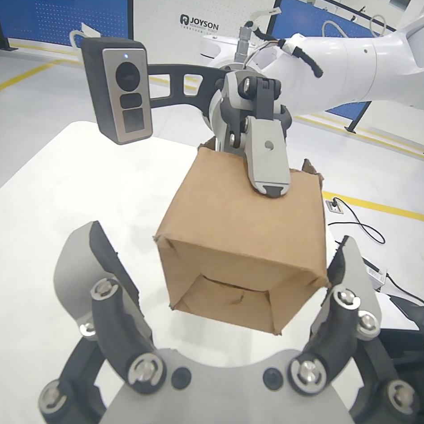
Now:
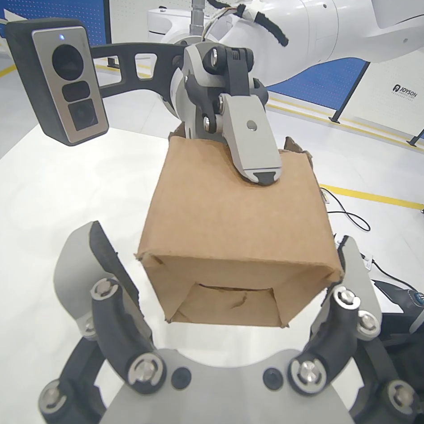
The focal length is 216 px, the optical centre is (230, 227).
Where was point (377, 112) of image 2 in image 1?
[394, 123]
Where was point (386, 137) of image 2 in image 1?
[403, 149]
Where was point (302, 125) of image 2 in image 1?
[318, 134]
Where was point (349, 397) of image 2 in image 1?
hidden
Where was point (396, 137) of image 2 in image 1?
[413, 149]
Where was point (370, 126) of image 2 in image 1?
[387, 137]
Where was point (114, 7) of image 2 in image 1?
[138, 15]
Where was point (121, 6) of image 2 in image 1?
[144, 13]
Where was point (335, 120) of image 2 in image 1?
[351, 130]
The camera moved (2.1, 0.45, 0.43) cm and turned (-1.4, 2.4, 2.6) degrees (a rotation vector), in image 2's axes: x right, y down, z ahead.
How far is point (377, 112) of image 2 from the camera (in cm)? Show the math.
In image 1: (394, 123)
Lens distortion: too large to triangulate
Depth: about 298.8 cm
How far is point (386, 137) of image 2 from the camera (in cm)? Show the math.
In image 1: (403, 149)
Lens distortion: too large to triangulate
Depth: about 310.1 cm
